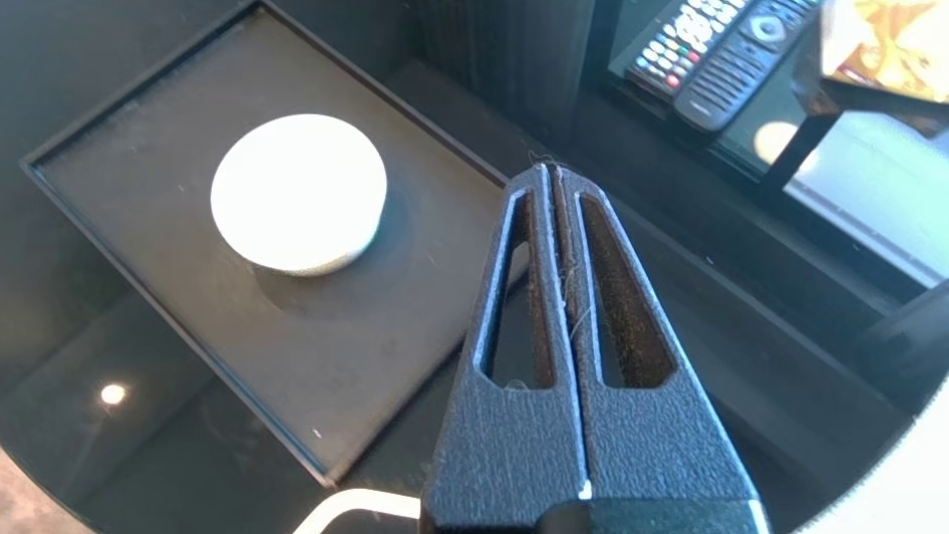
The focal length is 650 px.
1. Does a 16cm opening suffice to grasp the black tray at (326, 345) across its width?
No
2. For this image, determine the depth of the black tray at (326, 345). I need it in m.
0.456
